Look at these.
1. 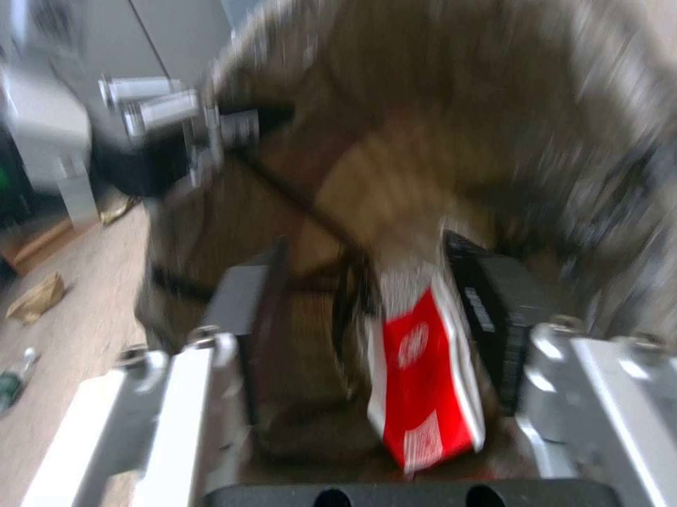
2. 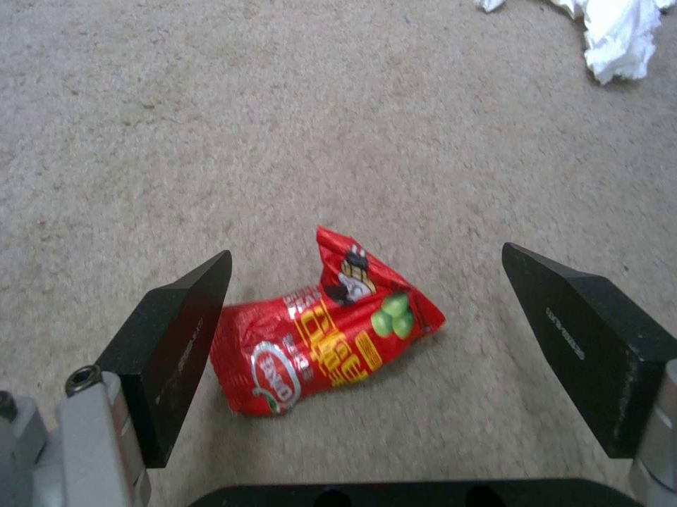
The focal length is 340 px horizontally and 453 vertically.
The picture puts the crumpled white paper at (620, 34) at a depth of 0.21 meters.
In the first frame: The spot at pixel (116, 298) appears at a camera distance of 1.11 meters.
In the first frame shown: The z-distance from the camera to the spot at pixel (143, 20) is 1.56 meters.
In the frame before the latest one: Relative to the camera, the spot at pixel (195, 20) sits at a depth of 1.66 meters.
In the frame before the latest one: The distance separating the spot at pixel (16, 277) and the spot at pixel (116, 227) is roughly 0.48 meters.
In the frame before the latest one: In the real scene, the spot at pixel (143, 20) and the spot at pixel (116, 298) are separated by 1.03 meters, point to point.
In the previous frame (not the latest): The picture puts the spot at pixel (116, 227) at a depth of 1.46 meters.
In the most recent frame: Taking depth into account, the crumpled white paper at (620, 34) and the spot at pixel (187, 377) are 0.27 meters apart.
